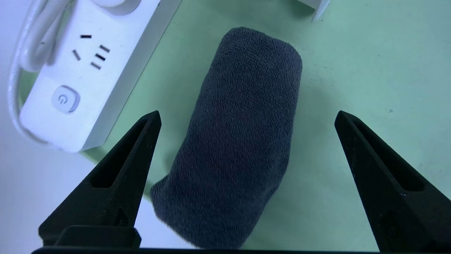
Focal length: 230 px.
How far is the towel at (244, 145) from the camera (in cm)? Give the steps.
Real size ≈ 6.4 cm
Opposite edges: (190, 120), (287, 166)
Size in pixels = √((287 - 190)² + (166 - 120)²) = 107 px
Distance = focal length · real size / size in pixels = 230 · 6.4 / 107 = 13.8 cm
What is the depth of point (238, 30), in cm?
12.9
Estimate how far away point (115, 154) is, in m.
0.09
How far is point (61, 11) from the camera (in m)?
0.15
